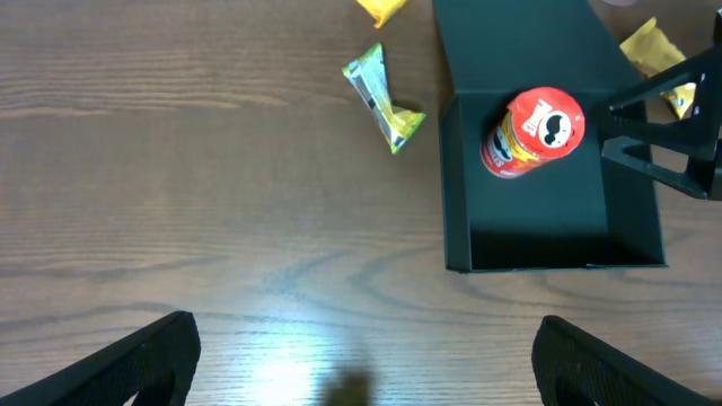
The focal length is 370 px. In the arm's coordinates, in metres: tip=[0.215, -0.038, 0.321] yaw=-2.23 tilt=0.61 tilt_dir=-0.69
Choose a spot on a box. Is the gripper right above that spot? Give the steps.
Box: pixel (562, 218)
Spot straight below the gripper: (354, 276)
Error right in the picture ≈ 0.246 m
Error up in the picture ≈ 0.070 m
Picture right, in the arm's axes = (cos(yaw), sin(yaw)) = (cos(-2.23), sin(-2.23)) = (-0.612, -0.790)
Picture up, in the arm's axes = (-sin(yaw), cos(yaw)) = (0.790, -0.612)
Move = error right × picture right + error up × picture up = 0.246 × (-0.612, -0.790) + 0.070 × (0.790, -0.612) = (-0.095, -0.237) m
New position = tip + move = (0.215, -0.038) + (-0.095, -0.237) = (0.120, -0.275) m
Length of the move = √((-0.095)² + (-0.237)²) = 0.255 m
Lined up (within 0.02 m)? 0.255 ≥ 0.02, so no
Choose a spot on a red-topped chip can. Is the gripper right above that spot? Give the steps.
Red-topped chip can: pixel (537, 135)
Spot straight below the gripper: (354, 276)
Error right in the picture ≈ 0.170 m
Error up in the picture ≈ 0.137 m
Picture right, in the arm's axes = (cos(yaw), sin(yaw)) = (cos(-2.23), sin(-2.23)) = (-0.612, -0.790)
Picture up, in the arm's axes = (-sin(yaw), cos(yaw)) = (0.790, -0.612)
Move = error right × picture right + error up × picture up = 0.170 × (-0.612, -0.790) + 0.137 × (0.790, -0.612) = (0.004, -0.218) m
New position = tip + move = (0.215, -0.038) + (0.004, -0.218) = (0.219, -0.256) m
Length of the move = √(0.004² + (-0.218)²) = 0.218 m
Lined up (within 0.02 m)? 0.218 ≥ 0.02, so no
